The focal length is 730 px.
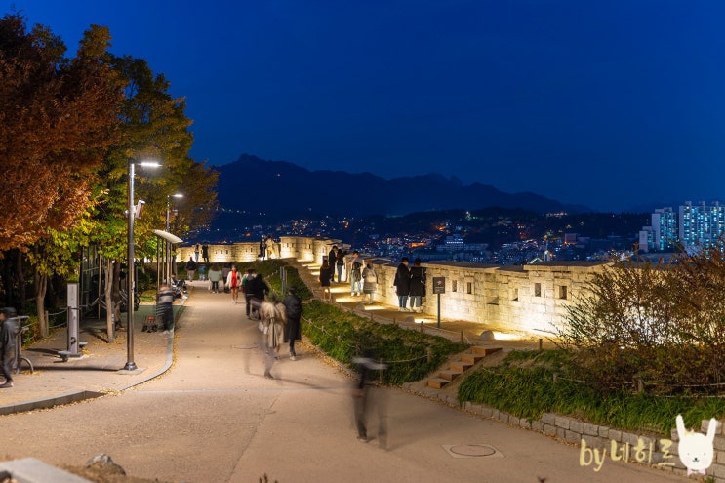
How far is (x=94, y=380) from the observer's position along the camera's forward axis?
15398 millimetres

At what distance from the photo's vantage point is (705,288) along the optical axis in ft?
35.9

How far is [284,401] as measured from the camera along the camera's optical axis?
13570mm

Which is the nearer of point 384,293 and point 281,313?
point 281,313

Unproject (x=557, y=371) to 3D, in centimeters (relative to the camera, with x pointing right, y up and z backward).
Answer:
(329, -219, -1231)

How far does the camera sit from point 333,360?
18188 millimetres

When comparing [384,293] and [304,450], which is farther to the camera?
[384,293]

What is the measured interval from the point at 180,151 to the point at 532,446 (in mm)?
28803

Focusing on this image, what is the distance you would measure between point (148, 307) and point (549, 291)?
58.9 feet

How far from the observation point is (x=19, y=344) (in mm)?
15352

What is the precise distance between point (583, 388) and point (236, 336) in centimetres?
1331

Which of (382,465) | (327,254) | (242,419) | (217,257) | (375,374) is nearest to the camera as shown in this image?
(382,465)

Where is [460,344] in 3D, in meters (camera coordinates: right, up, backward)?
(2.11, -2.24, -15.83)

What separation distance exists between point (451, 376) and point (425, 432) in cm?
320

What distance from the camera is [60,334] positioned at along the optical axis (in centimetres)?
2223

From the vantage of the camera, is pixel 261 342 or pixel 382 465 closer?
pixel 382 465

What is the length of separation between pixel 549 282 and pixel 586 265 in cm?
127

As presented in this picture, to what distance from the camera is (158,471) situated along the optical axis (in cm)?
918

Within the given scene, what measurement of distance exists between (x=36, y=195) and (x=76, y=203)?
2.28 m

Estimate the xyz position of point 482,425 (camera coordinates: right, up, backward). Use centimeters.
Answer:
(195, -299, -1185)

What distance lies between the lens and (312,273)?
121 feet

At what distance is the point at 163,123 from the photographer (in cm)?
2639

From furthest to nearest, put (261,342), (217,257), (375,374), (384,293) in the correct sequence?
(217,257), (384,293), (261,342), (375,374)
